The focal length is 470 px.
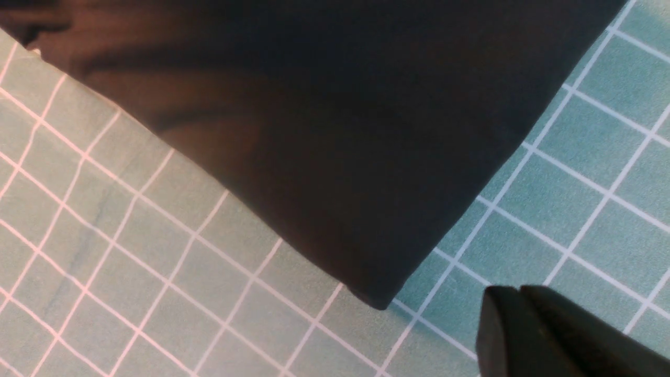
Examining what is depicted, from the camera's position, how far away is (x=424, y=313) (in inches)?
11.33

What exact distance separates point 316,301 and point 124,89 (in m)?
0.185

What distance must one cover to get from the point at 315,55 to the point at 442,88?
0.077m

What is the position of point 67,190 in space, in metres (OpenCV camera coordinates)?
(-0.197, -0.005, 0.339)

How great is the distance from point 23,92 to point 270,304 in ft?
0.793

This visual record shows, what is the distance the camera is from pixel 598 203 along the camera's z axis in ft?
0.881

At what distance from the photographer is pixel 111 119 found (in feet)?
1.102

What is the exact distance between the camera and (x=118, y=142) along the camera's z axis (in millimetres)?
338

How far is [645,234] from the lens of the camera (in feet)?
0.864

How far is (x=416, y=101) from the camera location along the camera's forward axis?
0.272m

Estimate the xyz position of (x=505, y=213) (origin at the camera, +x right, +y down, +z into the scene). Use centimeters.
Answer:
(9.4, 1.0, 27.9)

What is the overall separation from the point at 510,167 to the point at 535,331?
0.673 feet

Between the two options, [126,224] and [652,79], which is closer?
[652,79]

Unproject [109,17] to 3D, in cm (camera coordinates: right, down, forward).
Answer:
(-15.3, -11.7, 31.1)

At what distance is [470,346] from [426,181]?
0.101m

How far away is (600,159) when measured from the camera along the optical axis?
0.881ft

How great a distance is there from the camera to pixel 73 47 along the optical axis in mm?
319

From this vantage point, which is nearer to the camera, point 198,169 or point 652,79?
point 652,79

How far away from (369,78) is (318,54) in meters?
0.034

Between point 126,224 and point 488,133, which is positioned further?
point 126,224

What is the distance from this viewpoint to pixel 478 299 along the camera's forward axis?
281mm
